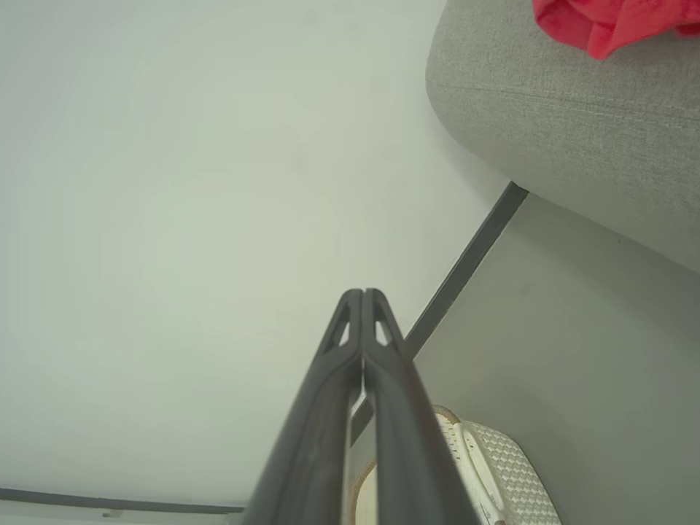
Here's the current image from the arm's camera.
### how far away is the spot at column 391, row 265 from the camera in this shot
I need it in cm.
69.5

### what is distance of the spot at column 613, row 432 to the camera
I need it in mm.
409

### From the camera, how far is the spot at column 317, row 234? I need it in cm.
63.7

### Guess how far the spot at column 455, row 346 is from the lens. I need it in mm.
725

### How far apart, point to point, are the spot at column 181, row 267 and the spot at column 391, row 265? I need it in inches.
14.6

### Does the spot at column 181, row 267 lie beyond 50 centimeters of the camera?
yes

